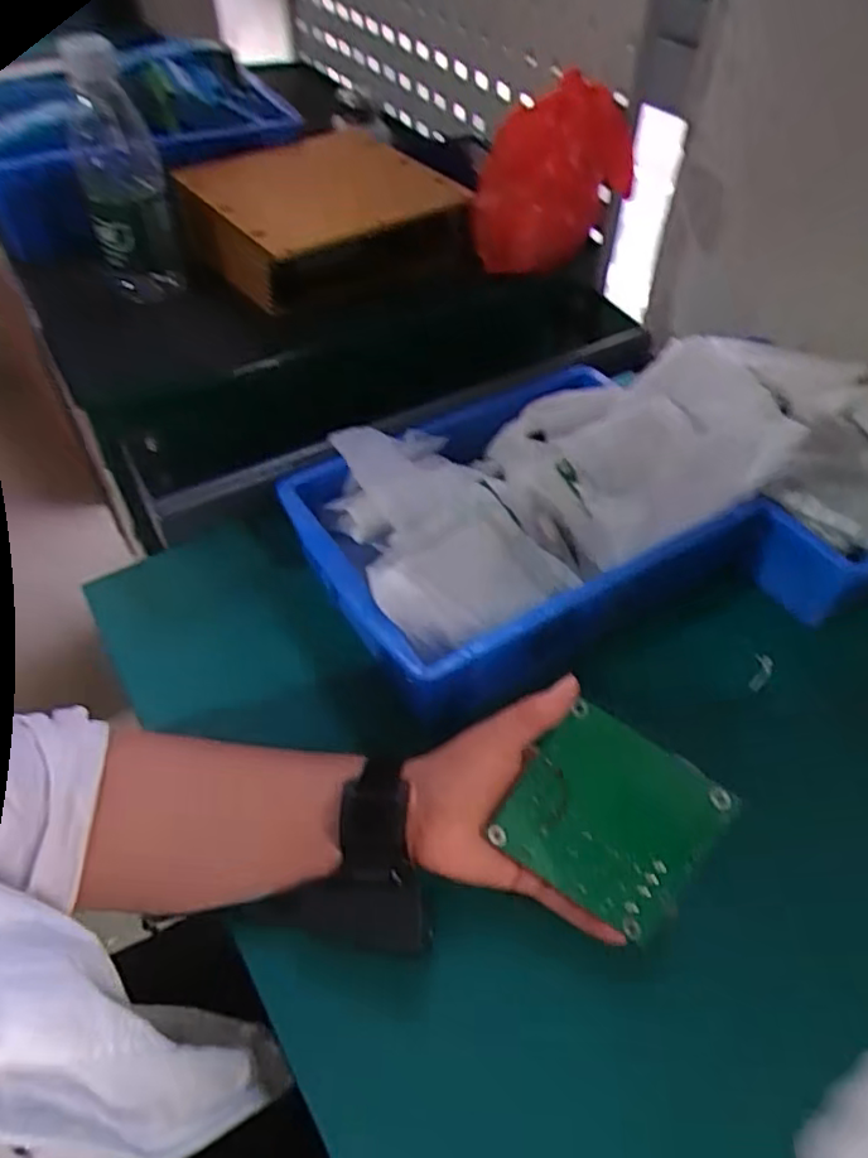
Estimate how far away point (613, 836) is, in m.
0.371
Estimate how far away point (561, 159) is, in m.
0.584
